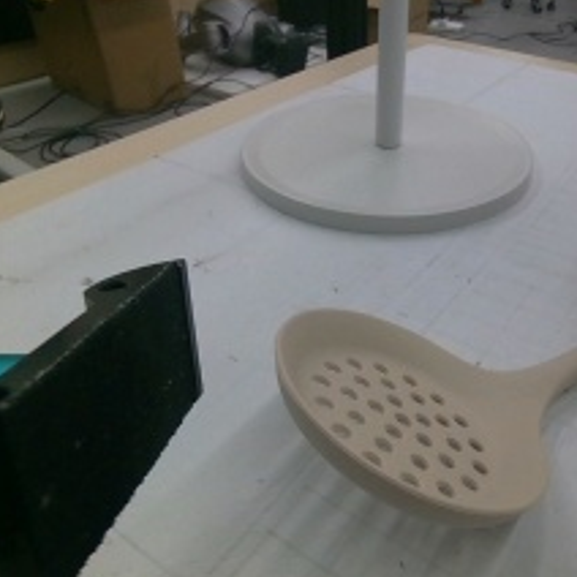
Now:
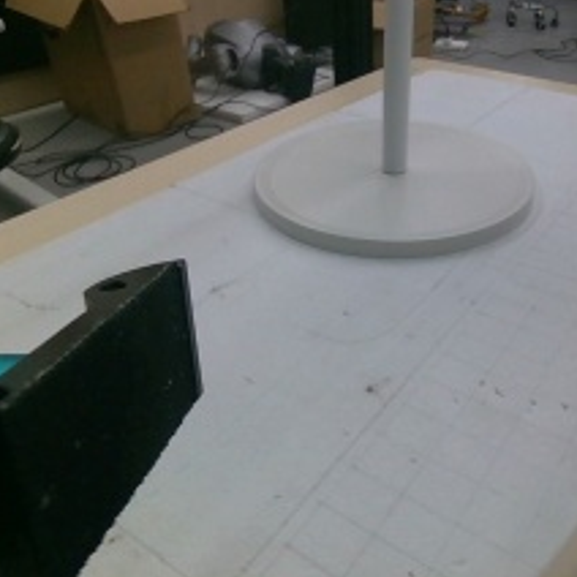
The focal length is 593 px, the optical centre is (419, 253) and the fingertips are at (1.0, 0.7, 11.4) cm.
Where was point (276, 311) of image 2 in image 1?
[263, 287]
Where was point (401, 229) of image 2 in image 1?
[395, 205]
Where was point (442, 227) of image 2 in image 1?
[437, 202]
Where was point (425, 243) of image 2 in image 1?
[420, 219]
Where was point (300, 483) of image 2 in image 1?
[285, 466]
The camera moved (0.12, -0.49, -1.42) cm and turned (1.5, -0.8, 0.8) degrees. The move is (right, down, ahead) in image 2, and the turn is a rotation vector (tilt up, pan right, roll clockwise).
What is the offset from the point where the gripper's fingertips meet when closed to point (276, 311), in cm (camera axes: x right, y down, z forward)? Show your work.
Match in image 1: (263, 287)
Lens distortion: small
Corrected for the turn = (263, 287) rotated by (-1.5, 0.8, -0.8) degrees = (272, 305)
Disparity in y = 305 - 311 = -6 px, too small to triangulate
Estimated depth: about 32.0 cm
Right of the camera = (x - centre x) * depth / focal length = (276 - 419) * 32.0 / 593 = -7.7 cm
Down from the camera = (y - centre y) * depth / focal length = (311 - 253) * 32.0 / 593 = 3.1 cm
Offset = (right, down, depth) - fingertips = (-7.7, 3.1, 32.0) - (1.0, 0.7, 11.4) = (-8.7, 2.4, 20.6) cm
Between the fingers? no
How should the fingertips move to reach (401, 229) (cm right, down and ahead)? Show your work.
Match in image 1: (395, 205)
Lens distortion: small
Corrected for the turn = (395, 205) rotated by (-1.5, 0.8, -0.8) degrees = (403, 221)
Disparity in y = 221 - 229 = -8 px, too small to triangulate
Estimated depth: about 37.6 cm
Right of the camera = (x - centre x) * depth / focal length = (401 - 419) * 37.6 / 593 = -1.1 cm
Down from the camera = (y - centre y) * depth / focal length = (229 - 253) * 37.6 / 593 = -1.5 cm
Offset = (right, down, depth) - fingertips = (-1.1, -1.5, 37.6) - (1.0, 0.7, 11.4) = (-2.1, -2.2, 26.2) cm
Between the fingers? no
